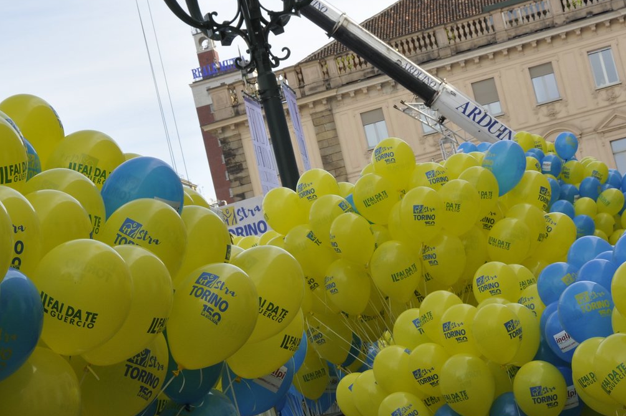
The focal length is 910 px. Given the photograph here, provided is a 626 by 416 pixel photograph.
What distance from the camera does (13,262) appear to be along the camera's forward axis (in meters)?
3.16

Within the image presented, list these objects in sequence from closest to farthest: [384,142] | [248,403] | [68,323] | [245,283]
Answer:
[68,323]
[245,283]
[248,403]
[384,142]

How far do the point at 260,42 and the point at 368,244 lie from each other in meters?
1.92

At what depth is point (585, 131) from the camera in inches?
1108

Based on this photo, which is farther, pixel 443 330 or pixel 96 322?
pixel 443 330

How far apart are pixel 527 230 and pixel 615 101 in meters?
21.7

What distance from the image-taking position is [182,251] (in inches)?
151

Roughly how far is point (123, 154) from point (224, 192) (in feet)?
112

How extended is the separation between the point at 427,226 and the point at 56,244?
438cm

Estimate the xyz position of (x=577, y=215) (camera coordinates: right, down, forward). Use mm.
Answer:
(3253, 97, 11233)

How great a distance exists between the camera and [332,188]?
8.27m

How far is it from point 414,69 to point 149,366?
1736cm

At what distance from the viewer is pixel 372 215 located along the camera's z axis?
25.2ft

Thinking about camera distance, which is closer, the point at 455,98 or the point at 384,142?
the point at 384,142

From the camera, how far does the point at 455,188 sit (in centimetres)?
750

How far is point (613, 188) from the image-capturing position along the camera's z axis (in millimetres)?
12742

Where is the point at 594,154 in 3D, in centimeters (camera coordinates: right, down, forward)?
(871, -164, 2832)

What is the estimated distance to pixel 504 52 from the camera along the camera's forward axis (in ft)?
94.1

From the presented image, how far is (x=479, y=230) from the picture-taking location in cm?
816

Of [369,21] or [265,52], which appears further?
[369,21]

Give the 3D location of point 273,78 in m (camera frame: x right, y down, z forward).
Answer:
(-0.30, -0.97, 6.83)

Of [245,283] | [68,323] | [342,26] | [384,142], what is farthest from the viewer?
[342,26]

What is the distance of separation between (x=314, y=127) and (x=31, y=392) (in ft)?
87.5
